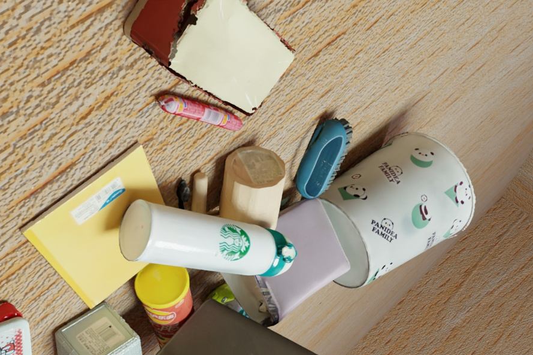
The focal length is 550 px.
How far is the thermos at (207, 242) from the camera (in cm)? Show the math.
Opposite edges: (120, 228), (296, 251)
Real span across the line of sight ≈ 21.1 cm
Span in pixels = √((296 - 120)² + (251 - 228)²) = 177 px
Distance = focal length · real span / span in pixels = 550 · 21.1 / 177 = 65.6 cm
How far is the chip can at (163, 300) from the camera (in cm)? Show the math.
Opposite edges: (162, 265), (162, 346)
Real span across the line of sight ≈ 11.8 cm
Span in pixels = 346 - 265 = 81 px
Distance = focal length · real span / span in pixels = 550 · 11.8 / 81 = 80.1 cm
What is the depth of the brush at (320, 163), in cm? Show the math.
Opposite edges: (341, 119), (305, 198)
Real span across the line of sight ≈ 13.6 cm
Span in pixels = √((341 - 305)² + (198 - 119)²) = 87 px
Distance = focal length · real span / span in pixels = 550 · 13.6 / 87 = 86.0 cm
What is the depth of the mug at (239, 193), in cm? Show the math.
Opposite edges: (192, 187), (284, 187)
Real span across the line of sight ≈ 12.1 cm
Span in pixels = 284 - 192 = 92 px
Distance = focal length · real span / span in pixels = 550 · 12.1 / 92 = 72.3 cm
